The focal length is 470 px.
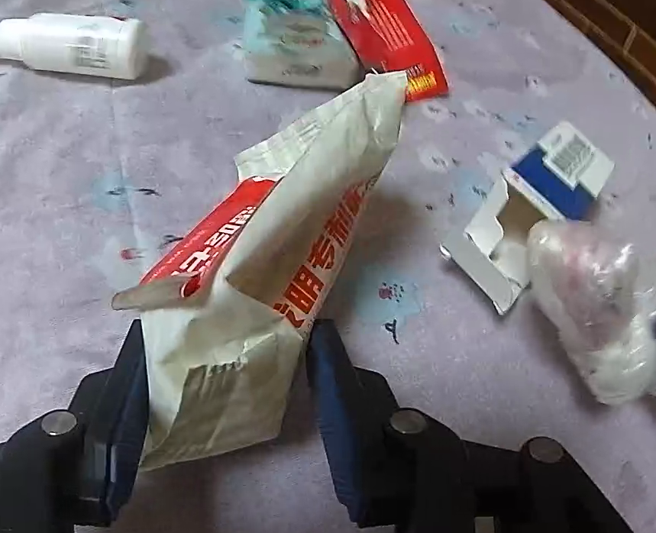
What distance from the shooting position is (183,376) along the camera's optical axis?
0.083 meters

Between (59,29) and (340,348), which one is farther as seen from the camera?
(59,29)

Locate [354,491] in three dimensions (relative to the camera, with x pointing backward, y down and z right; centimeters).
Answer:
(-7.3, 3.8, 0.6)

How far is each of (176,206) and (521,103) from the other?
0.219 metres

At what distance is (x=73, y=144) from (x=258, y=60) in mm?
94

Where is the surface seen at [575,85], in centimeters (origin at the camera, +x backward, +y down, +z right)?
(-29.9, -12.5, 19.2)

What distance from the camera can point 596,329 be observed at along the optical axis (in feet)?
0.402

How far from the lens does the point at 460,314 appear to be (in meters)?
0.165

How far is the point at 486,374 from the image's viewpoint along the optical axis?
0.154 meters

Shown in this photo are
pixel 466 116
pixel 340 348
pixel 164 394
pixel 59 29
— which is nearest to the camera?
pixel 164 394

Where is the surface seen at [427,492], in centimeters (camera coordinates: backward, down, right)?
(-6.8, 3.6, 1.7)

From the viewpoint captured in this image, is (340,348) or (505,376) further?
(505,376)

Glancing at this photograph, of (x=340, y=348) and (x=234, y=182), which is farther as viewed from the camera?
(x=234, y=182)

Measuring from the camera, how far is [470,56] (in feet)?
0.923

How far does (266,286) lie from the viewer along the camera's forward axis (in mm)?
100

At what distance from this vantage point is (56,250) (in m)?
0.138

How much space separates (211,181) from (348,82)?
91mm

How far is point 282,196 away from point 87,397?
0.059m

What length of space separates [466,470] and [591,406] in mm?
117

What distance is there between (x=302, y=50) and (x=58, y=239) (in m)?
0.140

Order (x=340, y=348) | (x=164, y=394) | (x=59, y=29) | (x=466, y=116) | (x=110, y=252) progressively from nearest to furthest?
(x=164, y=394)
(x=340, y=348)
(x=110, y=252)
(x=59, y=29)
(x=466, y=116)

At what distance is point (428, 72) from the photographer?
0.233 metres

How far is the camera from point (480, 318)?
166mm
